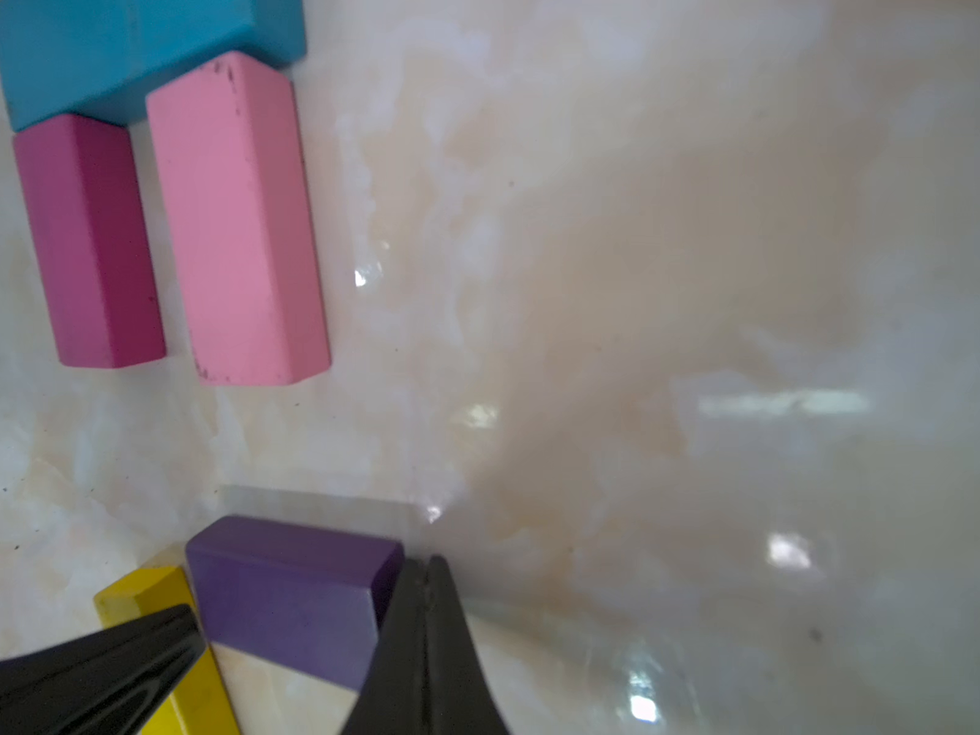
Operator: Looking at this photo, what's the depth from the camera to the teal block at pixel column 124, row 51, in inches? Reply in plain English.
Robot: 4 in, roughly.
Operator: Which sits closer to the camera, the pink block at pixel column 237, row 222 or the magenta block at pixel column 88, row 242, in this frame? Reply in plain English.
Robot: The pink block, by the look of it.
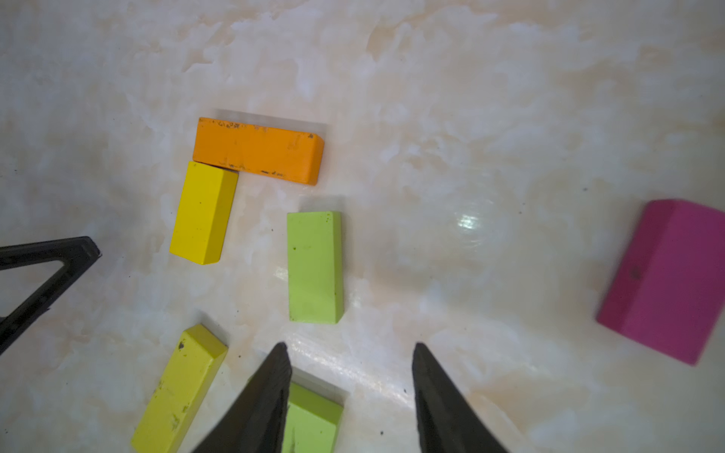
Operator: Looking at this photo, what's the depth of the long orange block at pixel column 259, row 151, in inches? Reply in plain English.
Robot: 6 in, roughly.
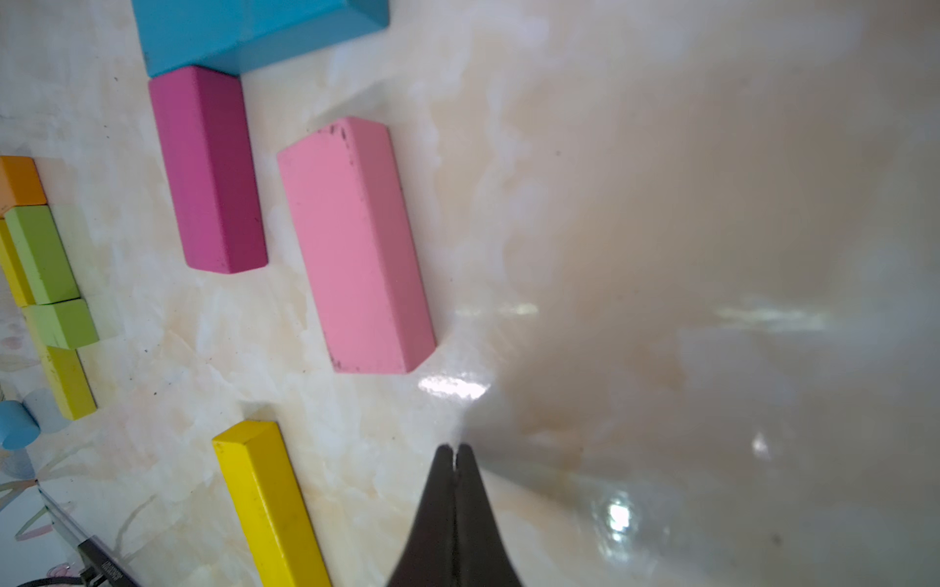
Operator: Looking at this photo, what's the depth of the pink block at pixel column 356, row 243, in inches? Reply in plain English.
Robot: 3 in, roughly.
